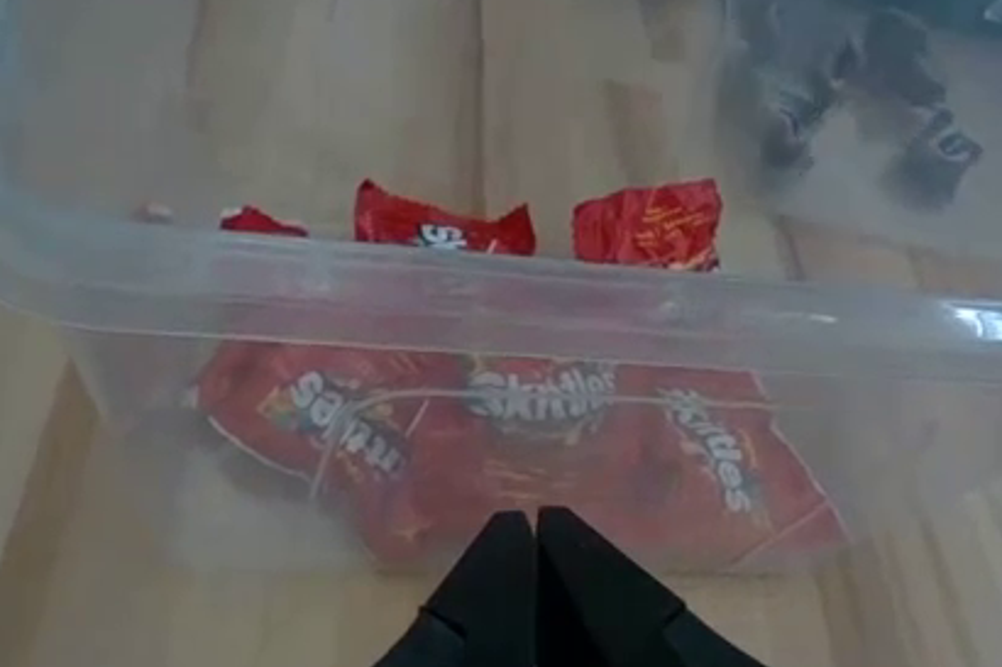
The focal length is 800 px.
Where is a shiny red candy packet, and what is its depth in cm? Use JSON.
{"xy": [641, 228], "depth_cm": 28.4}
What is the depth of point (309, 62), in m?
0.363
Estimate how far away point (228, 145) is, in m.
0.324
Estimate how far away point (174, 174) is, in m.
0.309
